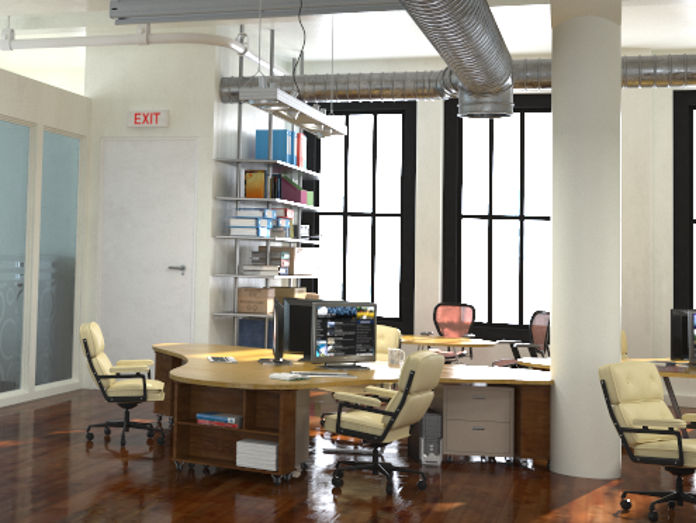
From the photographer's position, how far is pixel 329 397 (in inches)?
620

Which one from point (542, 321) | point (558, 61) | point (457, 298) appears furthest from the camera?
point (457, 298)

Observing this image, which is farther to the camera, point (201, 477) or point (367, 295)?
point (367, 295)

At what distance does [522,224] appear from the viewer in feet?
59.1

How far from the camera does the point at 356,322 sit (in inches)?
441

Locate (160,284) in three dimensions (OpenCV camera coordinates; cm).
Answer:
(-213, 29, 1475)

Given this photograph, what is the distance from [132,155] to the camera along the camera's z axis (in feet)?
48.6

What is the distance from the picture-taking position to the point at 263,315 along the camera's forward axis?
14.8m

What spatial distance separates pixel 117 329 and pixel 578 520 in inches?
278

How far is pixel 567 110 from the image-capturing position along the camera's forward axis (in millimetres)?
11085

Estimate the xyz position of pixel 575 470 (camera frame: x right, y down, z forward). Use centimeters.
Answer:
(172, 164, 1105)

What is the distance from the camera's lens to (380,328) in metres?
13.1

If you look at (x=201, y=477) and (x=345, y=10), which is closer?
(x=201, y=477)

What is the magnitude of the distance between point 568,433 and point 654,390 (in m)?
1.38

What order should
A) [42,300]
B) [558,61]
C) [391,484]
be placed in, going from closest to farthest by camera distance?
[391,484], [558,61], [42,300]

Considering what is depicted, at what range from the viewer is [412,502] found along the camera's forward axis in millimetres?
9275

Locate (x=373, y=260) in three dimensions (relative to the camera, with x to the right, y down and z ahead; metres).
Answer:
(0.32, -0.02, 18.36)

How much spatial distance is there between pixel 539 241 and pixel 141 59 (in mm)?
11484

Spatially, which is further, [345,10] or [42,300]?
[42,300]

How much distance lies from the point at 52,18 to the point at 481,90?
5036 mm

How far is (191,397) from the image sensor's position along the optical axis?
391 inches

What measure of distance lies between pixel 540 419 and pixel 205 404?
2925 millimetres

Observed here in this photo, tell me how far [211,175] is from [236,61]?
5.78ft
